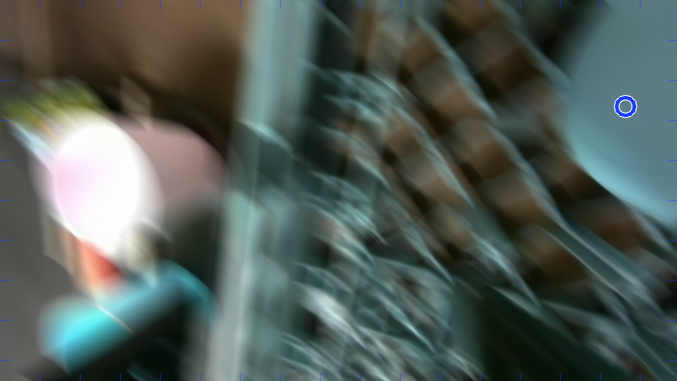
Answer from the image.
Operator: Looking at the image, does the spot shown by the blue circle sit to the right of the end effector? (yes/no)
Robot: Yes
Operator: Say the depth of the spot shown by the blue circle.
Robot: Approximately 12.8 cm
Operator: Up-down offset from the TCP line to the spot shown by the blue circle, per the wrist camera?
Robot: Up by 4.6 cm
